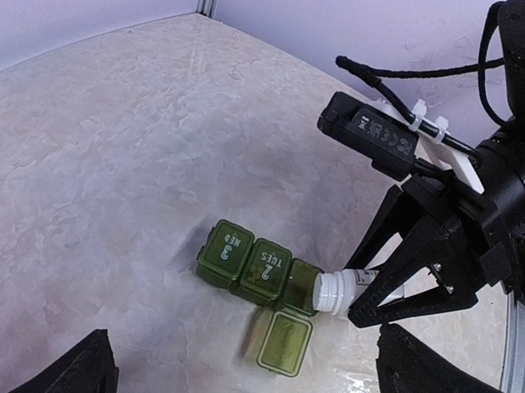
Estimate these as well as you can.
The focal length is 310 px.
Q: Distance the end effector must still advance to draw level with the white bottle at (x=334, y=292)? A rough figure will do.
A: Approx. 7 centimeters.
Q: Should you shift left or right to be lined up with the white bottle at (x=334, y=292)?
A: Right.
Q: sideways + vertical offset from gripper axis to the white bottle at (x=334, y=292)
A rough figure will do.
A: Right 6 centimeters; down 5 centimeters.
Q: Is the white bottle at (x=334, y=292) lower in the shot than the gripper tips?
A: No.
